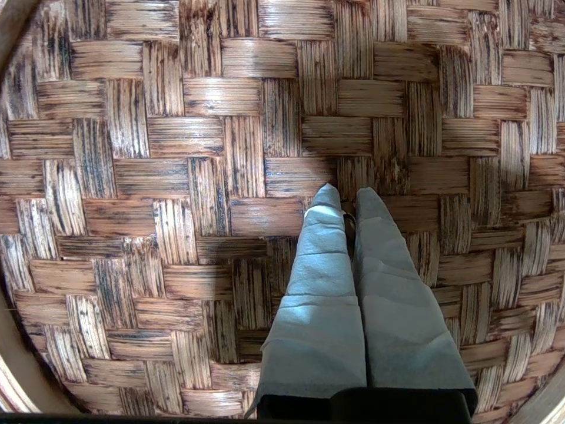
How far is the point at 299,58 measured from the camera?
14.7 cm

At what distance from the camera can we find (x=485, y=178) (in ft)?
0.499

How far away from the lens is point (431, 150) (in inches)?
5.89

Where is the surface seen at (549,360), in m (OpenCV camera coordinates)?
(0.127, 0.071, 0.171)

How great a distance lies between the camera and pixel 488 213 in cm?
15.5

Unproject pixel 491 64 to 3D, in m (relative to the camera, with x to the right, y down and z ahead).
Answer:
(0.085, -0.060, 0.149)

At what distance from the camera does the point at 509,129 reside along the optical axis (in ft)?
0.490

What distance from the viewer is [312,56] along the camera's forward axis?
14.7cm

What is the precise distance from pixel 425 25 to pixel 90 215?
5.92 inches

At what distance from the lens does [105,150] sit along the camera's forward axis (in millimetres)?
152

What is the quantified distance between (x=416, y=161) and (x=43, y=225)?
0.147 meters

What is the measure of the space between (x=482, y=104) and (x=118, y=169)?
0.479 feet

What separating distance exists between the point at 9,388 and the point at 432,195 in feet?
0.591

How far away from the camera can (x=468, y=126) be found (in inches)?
5.89

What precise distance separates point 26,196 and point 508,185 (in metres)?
0.190

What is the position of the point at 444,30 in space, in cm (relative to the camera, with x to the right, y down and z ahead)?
(6.5, -7.3, 14.9)

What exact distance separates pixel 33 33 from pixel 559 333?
0.251 meters

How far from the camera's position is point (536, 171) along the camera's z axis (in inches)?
6.00
